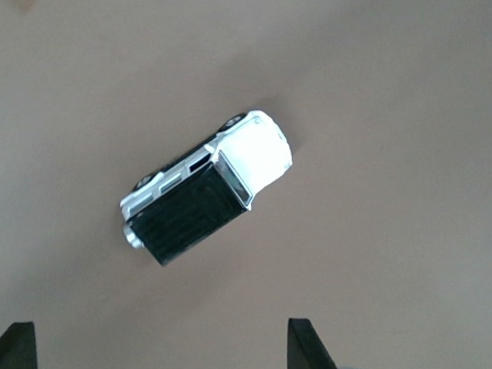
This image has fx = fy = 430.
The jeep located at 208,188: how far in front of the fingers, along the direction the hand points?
124 mm
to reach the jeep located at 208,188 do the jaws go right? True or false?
true
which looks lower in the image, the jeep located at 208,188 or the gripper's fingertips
the gripper's fingertips
